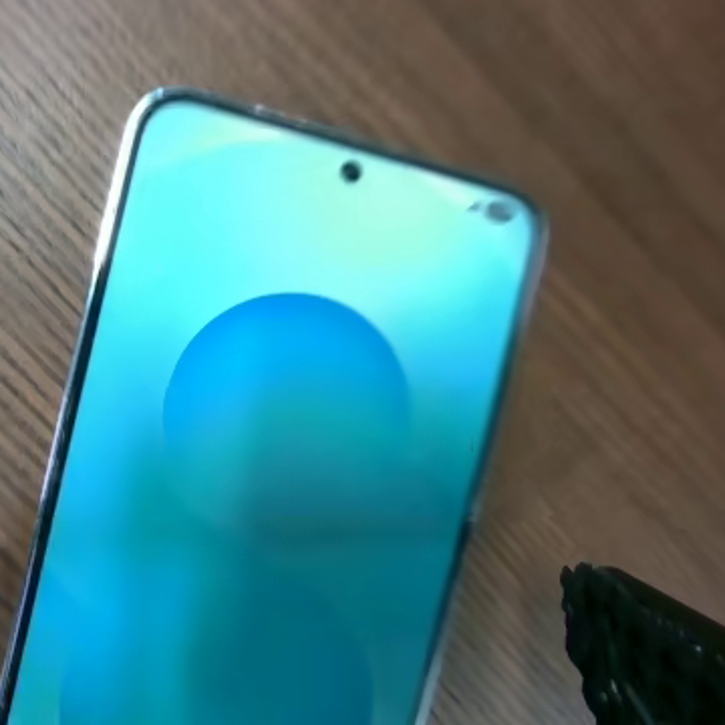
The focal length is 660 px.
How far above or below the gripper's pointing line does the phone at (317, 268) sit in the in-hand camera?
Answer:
3.8 cm up
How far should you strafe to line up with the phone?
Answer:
0.7 cm to the right
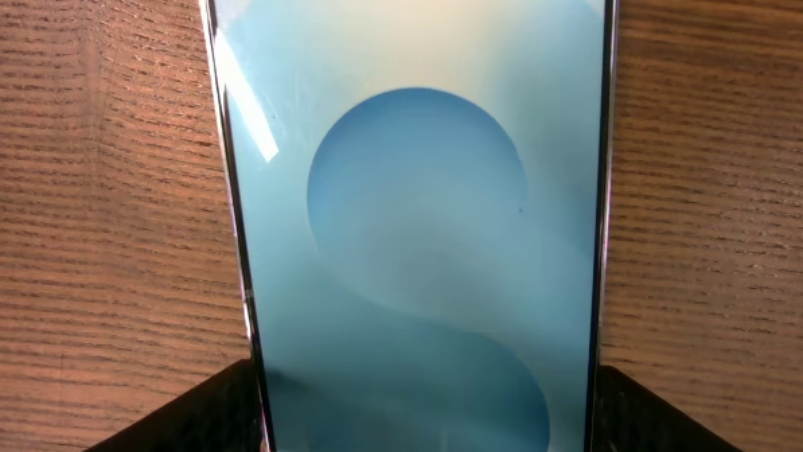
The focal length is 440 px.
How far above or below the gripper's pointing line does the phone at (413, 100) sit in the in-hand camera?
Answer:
5.9 cm up
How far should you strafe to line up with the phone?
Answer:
0.2 cm to the left
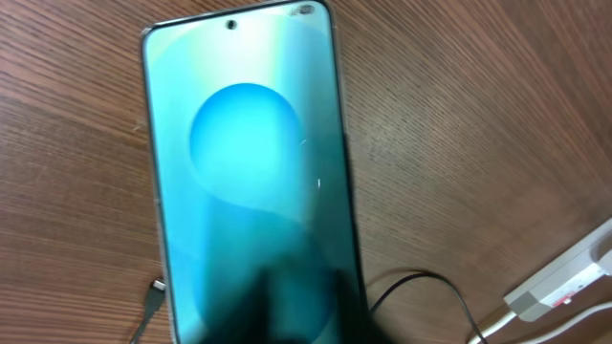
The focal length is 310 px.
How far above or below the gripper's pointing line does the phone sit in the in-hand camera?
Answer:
2.8 cm up
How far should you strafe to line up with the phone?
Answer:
1.7 cm to the left
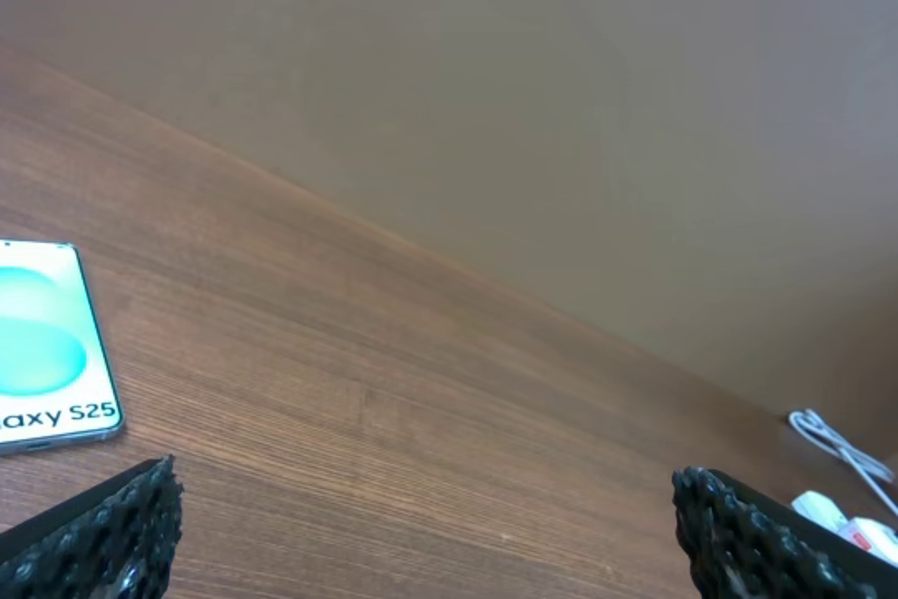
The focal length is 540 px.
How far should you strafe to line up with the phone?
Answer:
19.5 cm to the left
